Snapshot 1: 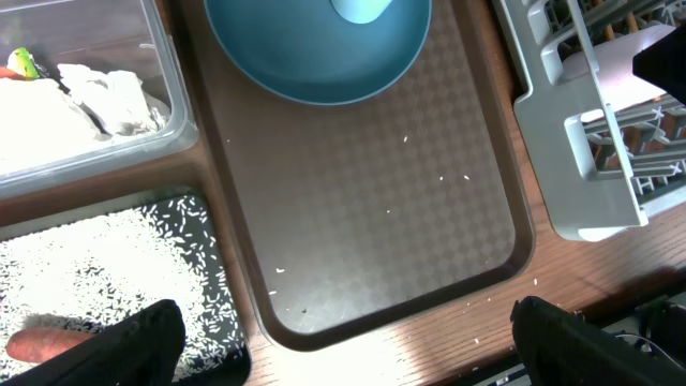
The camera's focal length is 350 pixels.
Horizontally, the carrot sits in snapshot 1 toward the left.
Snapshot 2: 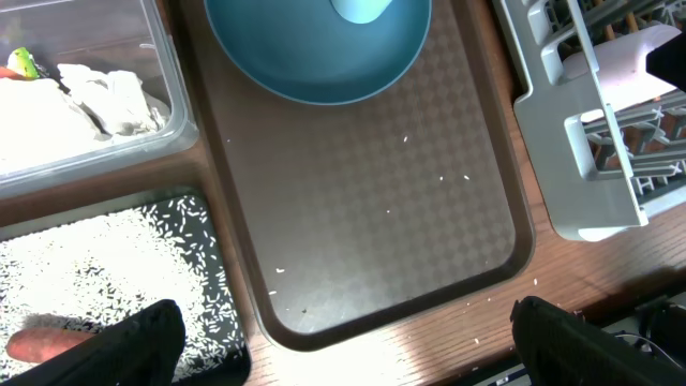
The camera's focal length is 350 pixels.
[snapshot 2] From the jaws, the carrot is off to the left as seen in the photo.
